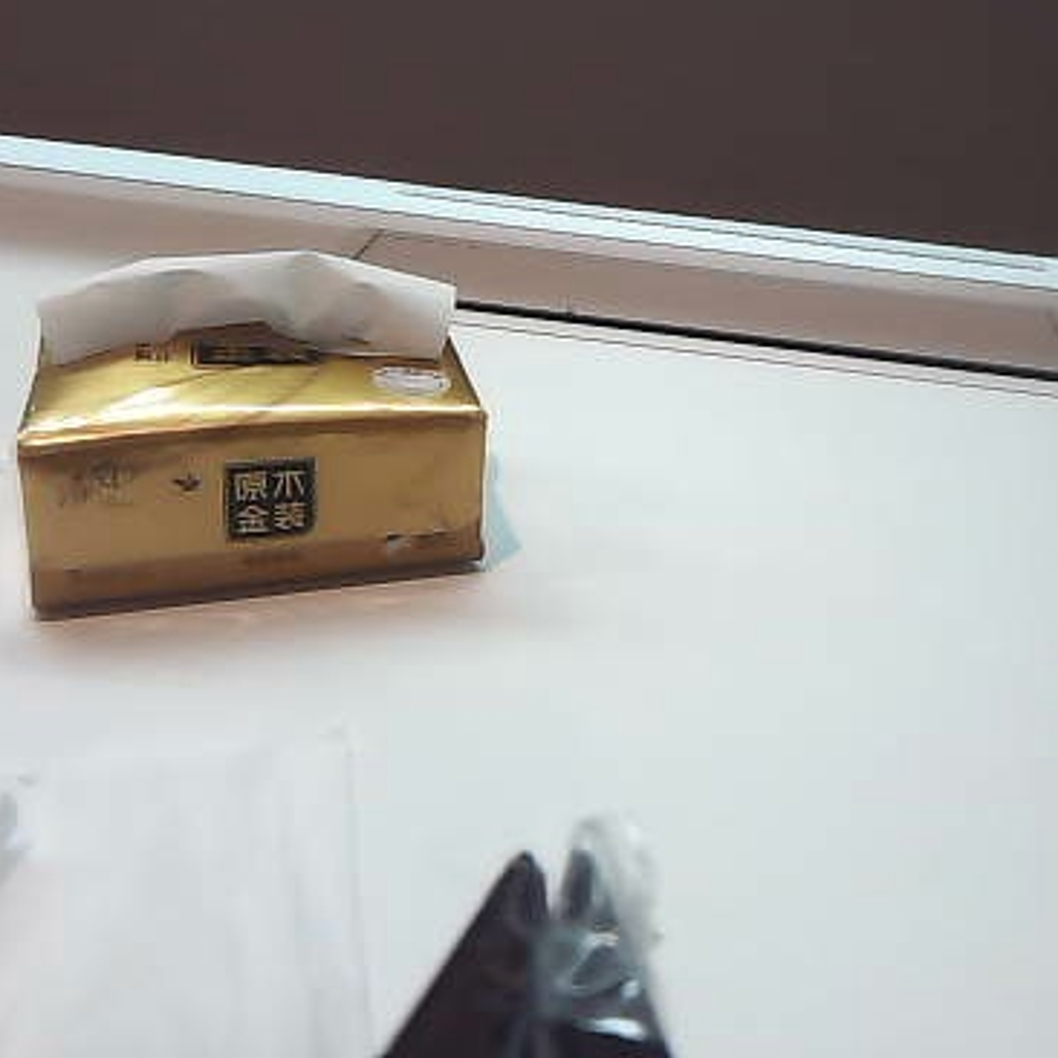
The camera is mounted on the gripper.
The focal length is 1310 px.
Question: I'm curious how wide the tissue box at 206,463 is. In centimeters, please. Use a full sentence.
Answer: To grasp the tissue box at 206,463, the gripper must open about 8.4 cm.

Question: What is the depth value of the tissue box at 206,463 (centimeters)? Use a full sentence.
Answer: From the lens, the tissue box at 206,463 is about 39.0 cm away.

